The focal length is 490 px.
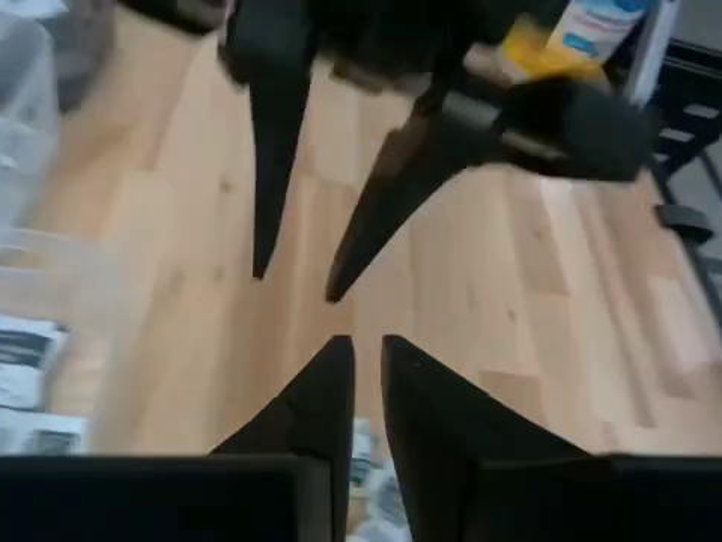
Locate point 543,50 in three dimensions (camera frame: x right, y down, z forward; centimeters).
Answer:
(18.5, -22.5, 51.1)

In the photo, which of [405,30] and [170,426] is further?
[170,426]

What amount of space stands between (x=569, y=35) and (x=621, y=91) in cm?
16.0

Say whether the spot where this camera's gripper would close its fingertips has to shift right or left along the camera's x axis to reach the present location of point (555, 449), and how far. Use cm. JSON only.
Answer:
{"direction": "right", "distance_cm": 2.2}

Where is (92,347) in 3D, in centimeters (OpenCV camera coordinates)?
(-15.5, 4.4, 26.9)

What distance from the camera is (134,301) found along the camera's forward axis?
0.291m

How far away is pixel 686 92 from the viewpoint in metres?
0.673

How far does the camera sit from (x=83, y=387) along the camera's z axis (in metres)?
0.256

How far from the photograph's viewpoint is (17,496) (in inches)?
1.31

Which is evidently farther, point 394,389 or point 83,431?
point 83,431

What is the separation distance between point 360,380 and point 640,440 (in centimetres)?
20.3

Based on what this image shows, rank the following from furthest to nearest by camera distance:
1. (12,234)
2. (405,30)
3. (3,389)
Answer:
(12,234) → (3,389) → (405,30)

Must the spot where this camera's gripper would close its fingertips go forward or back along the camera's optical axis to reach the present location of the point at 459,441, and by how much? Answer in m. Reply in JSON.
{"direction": "back", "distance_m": 0.047}

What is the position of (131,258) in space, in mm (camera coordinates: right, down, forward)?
(-149, -8, 306)

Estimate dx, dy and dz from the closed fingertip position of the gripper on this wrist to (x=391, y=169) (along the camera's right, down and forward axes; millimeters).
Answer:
(9, -57, 67)

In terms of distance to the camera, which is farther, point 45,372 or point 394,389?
point 45,372

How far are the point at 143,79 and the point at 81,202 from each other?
139mm

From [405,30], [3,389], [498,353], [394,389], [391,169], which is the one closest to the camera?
[394,389]

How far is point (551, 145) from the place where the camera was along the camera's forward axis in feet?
0.530

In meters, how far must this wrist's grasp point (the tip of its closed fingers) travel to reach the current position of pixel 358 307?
0.228

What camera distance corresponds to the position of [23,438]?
0.225 meters

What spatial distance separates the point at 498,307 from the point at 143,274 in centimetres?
25.4

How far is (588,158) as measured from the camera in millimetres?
163

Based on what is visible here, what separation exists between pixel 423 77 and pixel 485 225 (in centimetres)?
26.7

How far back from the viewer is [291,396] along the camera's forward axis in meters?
0.074

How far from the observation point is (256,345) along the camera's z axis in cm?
30.0

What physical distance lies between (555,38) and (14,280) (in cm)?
51.6
